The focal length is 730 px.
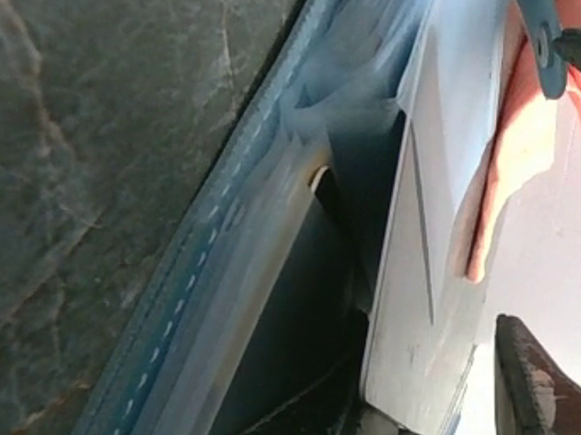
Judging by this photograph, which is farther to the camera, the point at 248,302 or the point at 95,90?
the point at 248,302

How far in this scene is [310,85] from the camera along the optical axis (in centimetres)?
10.1

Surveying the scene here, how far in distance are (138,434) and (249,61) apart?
4.5 centimetres

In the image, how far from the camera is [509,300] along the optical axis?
64.2 cm

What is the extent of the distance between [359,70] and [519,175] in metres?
0.358

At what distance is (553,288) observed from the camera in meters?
0.625

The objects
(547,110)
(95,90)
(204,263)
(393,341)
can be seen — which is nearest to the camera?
(95,90)

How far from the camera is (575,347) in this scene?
2.076 ft

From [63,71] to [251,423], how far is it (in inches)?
2.25

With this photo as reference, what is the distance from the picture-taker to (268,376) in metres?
0.105

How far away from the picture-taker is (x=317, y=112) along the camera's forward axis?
0.328 ft

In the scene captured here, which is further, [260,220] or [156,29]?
[260,220]

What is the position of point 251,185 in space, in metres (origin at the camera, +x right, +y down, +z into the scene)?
(-0.004, -0.004, 0.095)

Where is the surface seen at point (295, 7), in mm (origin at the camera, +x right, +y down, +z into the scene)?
(1, -28, 101)

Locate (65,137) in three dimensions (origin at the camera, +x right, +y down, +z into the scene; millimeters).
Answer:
(-18, -6, 66)

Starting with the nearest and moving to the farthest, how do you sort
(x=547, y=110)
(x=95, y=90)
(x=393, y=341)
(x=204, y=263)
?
(x=95, y=90), (x=204, y=263), (x=393, y=341), (x=547, y=110)

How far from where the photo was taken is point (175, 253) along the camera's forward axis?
88 millimetres

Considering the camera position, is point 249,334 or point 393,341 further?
point 393,341

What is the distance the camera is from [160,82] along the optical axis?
3.01 inches

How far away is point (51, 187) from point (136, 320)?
23mm

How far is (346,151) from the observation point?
104 millimetres

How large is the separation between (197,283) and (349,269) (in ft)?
0.142
